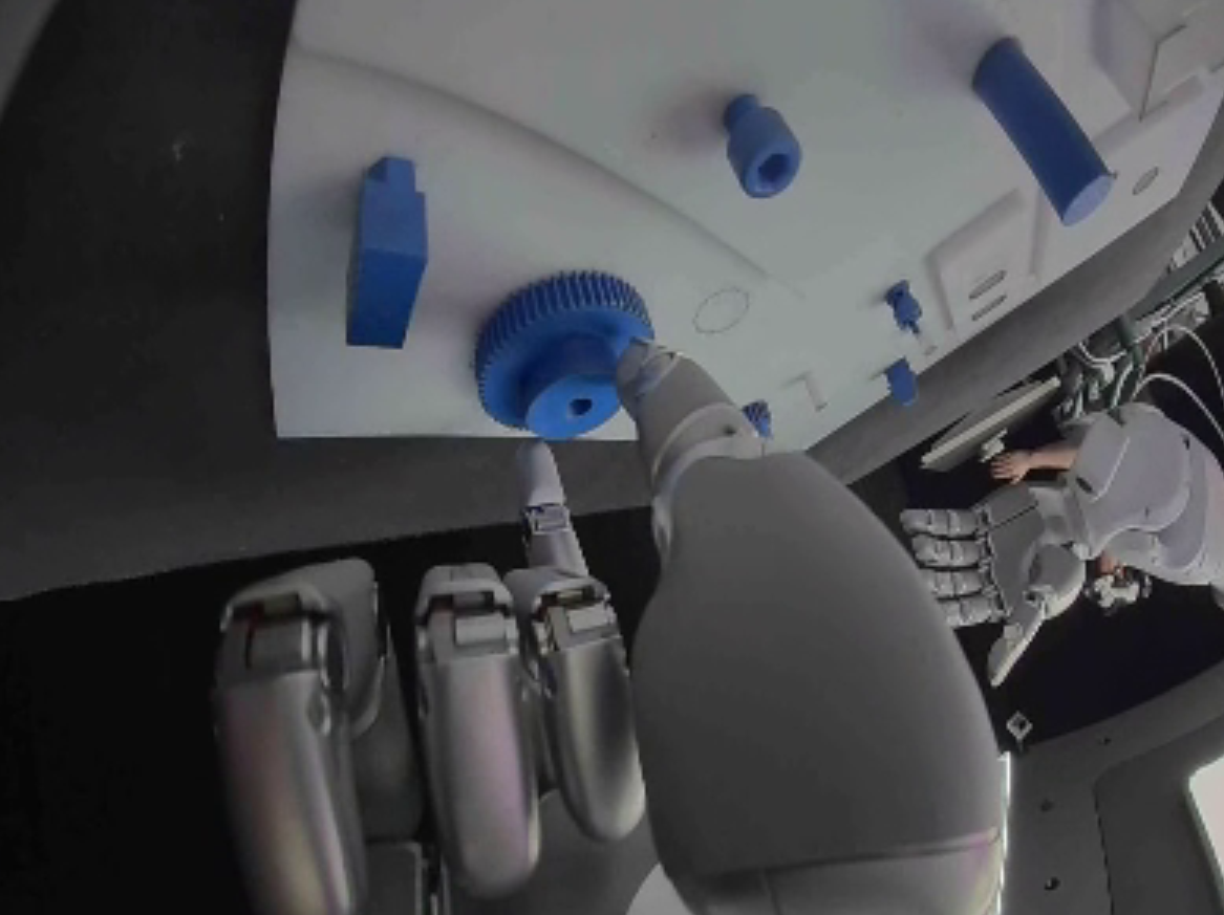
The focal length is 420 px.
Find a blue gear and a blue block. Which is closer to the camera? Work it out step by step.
Blue gear: at (549, 353), depth ≈ 12.1 cm
Blue block: at (385, 271), depth ≈ 6.0 cm
Compare the depths: 6.0 < 12.1
Answer: blue block
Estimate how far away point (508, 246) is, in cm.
9.5
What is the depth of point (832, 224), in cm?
11.2
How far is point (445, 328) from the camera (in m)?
0.110
